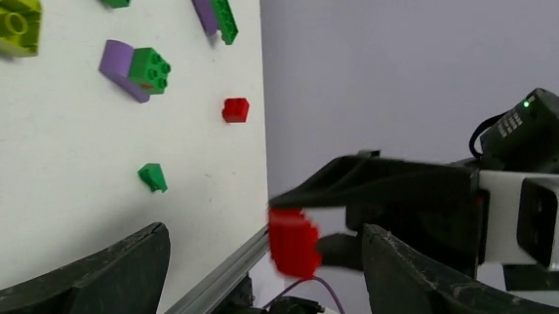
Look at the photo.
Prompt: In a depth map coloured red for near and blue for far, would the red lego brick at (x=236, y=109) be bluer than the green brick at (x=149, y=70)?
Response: yes

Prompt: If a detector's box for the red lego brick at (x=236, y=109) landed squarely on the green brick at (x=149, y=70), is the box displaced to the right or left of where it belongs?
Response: left

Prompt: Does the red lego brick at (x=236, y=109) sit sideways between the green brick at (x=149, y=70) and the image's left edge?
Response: no

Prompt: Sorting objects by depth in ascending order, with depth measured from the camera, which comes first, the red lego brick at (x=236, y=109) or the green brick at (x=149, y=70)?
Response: the green brick

